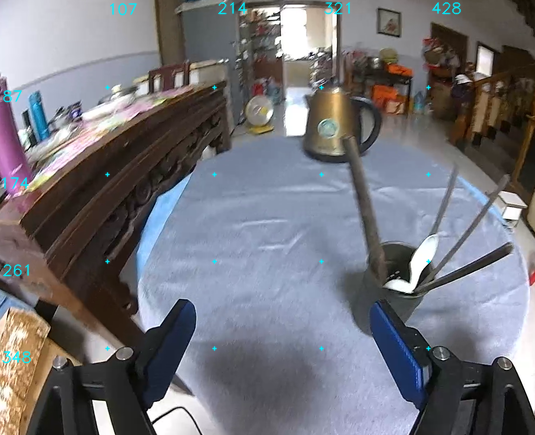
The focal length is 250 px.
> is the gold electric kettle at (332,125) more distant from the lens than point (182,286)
yes
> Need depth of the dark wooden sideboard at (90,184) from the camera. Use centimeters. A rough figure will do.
Looking through the camera, the dark wooden sideboard at (90,184) is about 32 centimetres away.
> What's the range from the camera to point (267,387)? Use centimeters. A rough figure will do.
The estimated depth of point (267,387) from the camera is 23 centimetres.
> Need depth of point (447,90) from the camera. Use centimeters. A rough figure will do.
From the viewpoint of this photo, point (447,90) is 330 centimetres away.
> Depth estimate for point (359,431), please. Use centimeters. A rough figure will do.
Seen from the camera, point (359,431) lies at a depth of 17 centimetres.
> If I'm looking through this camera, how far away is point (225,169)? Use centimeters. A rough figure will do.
The camera sees point (225,169) at a depth of 65 centimetres.
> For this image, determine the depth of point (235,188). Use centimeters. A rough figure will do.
Point (235,188) lies at roughly 57 centimetres from the camera.
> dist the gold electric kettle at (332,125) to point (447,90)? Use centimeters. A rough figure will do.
The distance separating the gold electric kettle at (332,125) and point (447,90) is roughly 471 centimetres.
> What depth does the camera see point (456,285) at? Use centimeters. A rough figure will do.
The depth of point (456,285) is 31 centimetres.
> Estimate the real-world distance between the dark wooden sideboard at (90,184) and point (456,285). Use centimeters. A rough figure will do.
The dark wooden sideboard at (90,184) and point (456,285) sit about 61 centimetres from each other.
